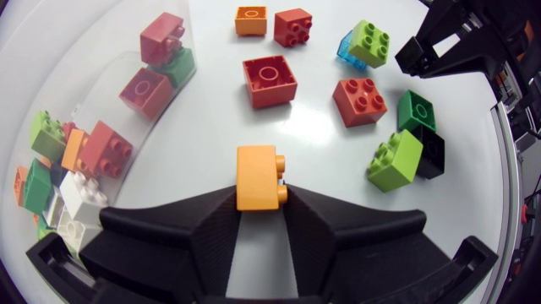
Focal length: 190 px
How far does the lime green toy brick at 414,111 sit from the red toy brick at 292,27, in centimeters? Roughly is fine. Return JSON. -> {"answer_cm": 13}
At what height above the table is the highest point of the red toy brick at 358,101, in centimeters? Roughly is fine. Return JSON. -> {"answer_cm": 2}
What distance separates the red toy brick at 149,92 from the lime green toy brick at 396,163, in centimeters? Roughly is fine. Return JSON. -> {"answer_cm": 16}
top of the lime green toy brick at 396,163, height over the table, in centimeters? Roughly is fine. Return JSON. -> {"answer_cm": 3}
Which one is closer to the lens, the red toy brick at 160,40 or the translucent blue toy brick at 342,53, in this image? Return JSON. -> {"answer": "red toy brick"}
